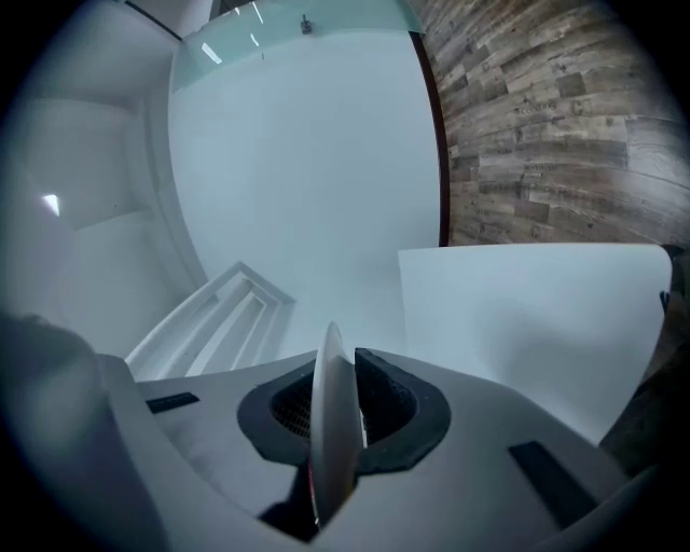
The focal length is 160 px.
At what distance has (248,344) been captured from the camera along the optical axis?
1.178 metres

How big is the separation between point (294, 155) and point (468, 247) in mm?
1345

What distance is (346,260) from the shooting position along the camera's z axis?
1.477 m

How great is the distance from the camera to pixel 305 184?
1.189 m

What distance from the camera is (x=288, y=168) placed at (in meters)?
1.124

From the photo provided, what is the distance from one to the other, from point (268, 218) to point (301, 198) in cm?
32.9

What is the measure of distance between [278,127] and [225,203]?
2.557 feet

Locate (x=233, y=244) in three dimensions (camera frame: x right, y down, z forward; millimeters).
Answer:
(-1068, -271, 1352)

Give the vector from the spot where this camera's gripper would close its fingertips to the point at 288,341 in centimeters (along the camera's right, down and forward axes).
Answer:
(-44.0, 47.7, 106.0)

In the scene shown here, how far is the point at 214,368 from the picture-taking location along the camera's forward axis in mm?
837

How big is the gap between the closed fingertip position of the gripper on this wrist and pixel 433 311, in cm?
48.7

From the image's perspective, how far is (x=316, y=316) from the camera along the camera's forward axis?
139.0 centimetres

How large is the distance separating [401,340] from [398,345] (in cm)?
4.9

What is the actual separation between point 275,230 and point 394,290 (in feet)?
3.990

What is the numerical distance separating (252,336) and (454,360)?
4.797 feet

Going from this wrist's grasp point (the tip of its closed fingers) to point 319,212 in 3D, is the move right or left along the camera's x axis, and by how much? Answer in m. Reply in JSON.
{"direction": "left", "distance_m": 0.213}

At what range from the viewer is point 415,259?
0.585 meters

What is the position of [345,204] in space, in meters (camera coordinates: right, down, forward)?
(-0.006, -0.561, 1.272)

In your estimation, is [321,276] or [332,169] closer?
[332,169]

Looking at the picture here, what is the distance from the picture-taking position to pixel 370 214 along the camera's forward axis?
131.5 cm

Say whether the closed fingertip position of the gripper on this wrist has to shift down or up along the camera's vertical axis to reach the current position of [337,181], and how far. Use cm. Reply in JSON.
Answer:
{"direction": "up", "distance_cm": 77.7}

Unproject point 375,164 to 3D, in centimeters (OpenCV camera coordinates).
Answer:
(23.4, -86.4, 114.7)

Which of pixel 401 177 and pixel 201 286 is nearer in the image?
pixel 401 177

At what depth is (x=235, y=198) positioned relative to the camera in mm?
1182

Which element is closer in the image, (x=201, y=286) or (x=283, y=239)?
(x=283, y=239)
